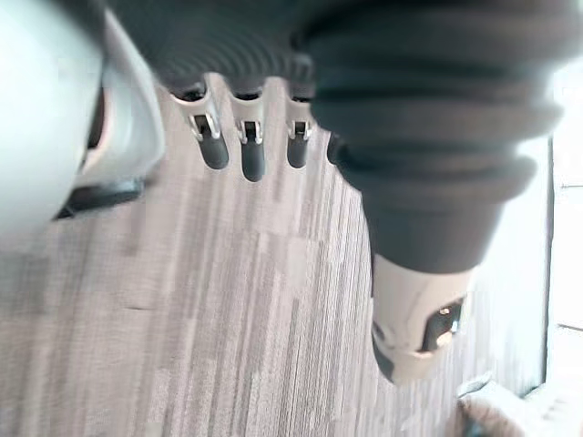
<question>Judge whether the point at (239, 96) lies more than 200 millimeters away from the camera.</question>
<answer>No.</answer>
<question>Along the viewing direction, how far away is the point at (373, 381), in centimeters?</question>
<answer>102.2 centimeters.</answer>
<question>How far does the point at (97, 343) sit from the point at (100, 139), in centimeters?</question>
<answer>57.9 centimeters.</answer>
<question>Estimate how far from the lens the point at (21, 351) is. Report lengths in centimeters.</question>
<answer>45.8 centimeters.</answer>
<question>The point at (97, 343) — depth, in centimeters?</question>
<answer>52.3 centimeters.</answer>
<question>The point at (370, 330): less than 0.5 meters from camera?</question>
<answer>No.</answer>
